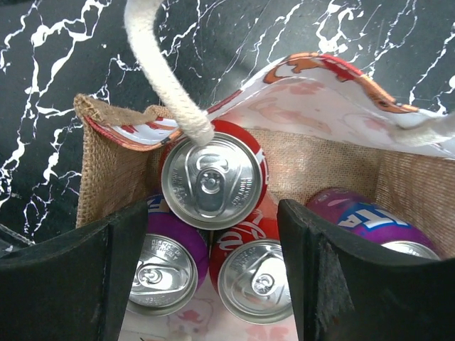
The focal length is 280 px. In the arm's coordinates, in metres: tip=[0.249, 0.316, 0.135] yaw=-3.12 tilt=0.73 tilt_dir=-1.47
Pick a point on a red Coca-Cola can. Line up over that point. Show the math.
Red Coca-Cola can: at (214, 182)
Spot straight below the gripper: (212, 204)
Gap right in the image ≈ 0.001 m
Gap up in the image ≈ 0.012 m
Image right, in the arm's axes = (cos(yaw), sin(yaw)) = (cos(-3.12), sin(-3.12)) = (-1.000, -0.022)
Image up, in the arm's axes = (-sin(yaw), cos(yaw)) = (0.022, -1.000)
Move = gap right × image right + gap up × image up = 0.001 × (-1.000, -0.022) + 0.012 × (0.022, -1.000) = (-0.001, -0.012) m
Target = tip + move = (0.249, 0.316) + (-0.001, -0.012) = (0.248, 0.304) m
Length of the move = √((-0.001)² + (-0.012)²) = 0.012 m
Already lined up (within 0.02 m)? 0.012 < 0.02, so yes
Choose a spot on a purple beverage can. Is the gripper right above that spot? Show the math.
Purple beverage can: at (342, 206)
Spot straight below the gripper: (212, 204)
Gap right in the image ≈ 0.092 m
Gap up in the image ≈ -0.017 m
Image right, in the arm's axes = (cos(yaw), sin(yaw)) = (cos(-3.12), sin(-3.12)) = (-1.000, -0.022)
Image up, in the arm's axes = (-sin(yaw), cos(yaw)) = (0.022, -1.000)
Move = gap right × image right + gap up × image up = 0.092 × (-1.000, -0.022) + (-0.017) × (0.022, -1.000) = (-0.092, 0.015) m
Target = tip + move = (0.249, 0.316) + (-0.092, 0.015) = (0.157, 0.331) m
Length of the move = √((-0.092)² + 0.015²) = 0.093 m
Lined up (within 0.02 m)? 0.093 ≥ 0.02, so no
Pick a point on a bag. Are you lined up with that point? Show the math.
Bag: at (328, 128)
Spot straight below the gripper: (212, 204)
Gap right in the image ≈ 0.080 m
Gap up in the image ≈ 0.041 m
Image right, in the arm's axes = (cos(yaw), sin(yaw)) = (cos(-3.12), sin(-3.12)) = (-1.000, -0.022)
Image up, in the arm's axes = (-sin(yaw), cos(yaw)) = (0.022, -1.000)
Move = gap right × image right + gap up × image up = 0.080 × (-1.000, -0.022) + 0.041 × (0.022, -1.000) = (-0.079, -0.043) m
Target = tip + move = (0.249, 0.316) + (-0.079, -0.043) = (0.170, 0.273) m
Length of the move = √((-0.079)² + (-0.043)²) = 0.090 m
Lined up (within 0.02 m)? 0.090 ≥ 0.02, so no
